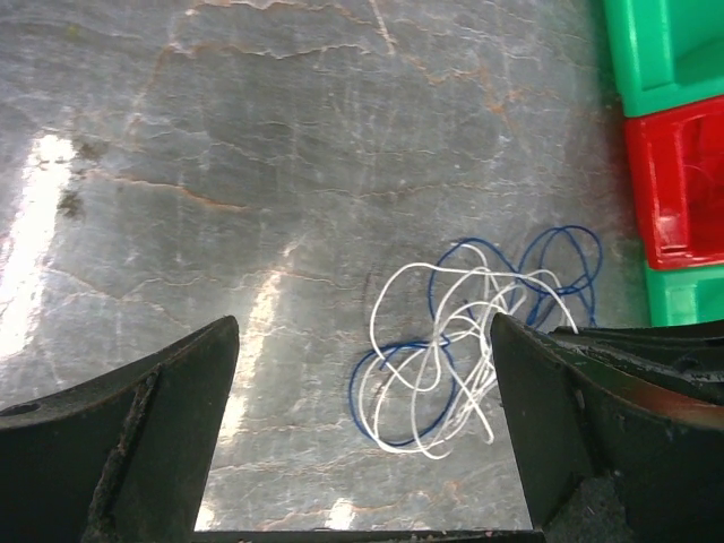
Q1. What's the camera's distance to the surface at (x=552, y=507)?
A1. It's about 10.0 cm away.

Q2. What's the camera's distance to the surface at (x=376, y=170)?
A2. It's about 25.0 cm away.

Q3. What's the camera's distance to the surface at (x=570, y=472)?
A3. It's about 9.2 cm away.

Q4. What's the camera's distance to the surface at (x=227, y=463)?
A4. It's about 25.0 cm away.

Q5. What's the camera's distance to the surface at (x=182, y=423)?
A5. It's about 10.6 cm away.

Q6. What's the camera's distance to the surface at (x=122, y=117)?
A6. It's about 19.2 cm away.

